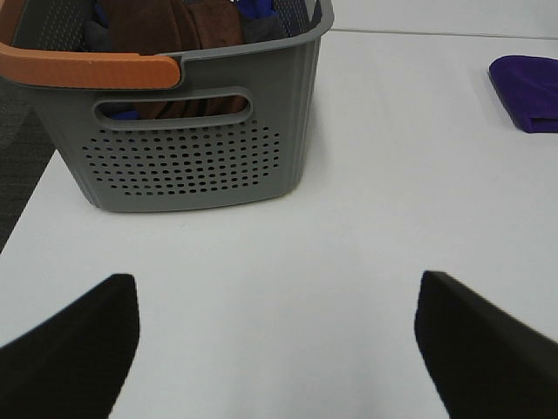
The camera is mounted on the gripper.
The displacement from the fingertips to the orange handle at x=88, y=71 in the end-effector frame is 0.125m left, 0.044m up and 0.203m forward.
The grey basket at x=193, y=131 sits 0.353m from the camera.
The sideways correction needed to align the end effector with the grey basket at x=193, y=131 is 0.065m left.
